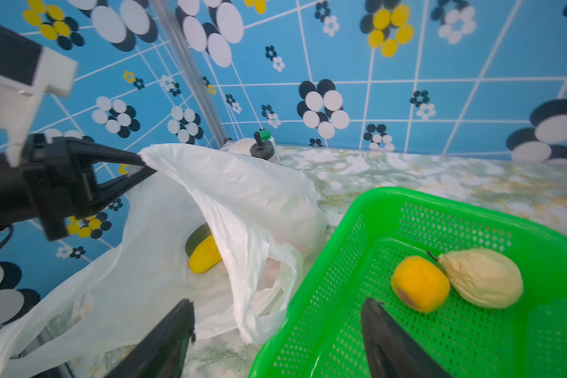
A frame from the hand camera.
**Question:** Suppose I mirror this picture across its horizontal axis. Would the basket @ x=488, y=345 then appear on the left or right?
**Answer:** Right

**Question:** Would turning the camera right reduce the error in centring the yellow fruit @ x=420, y=284?
**Answer:** Yes

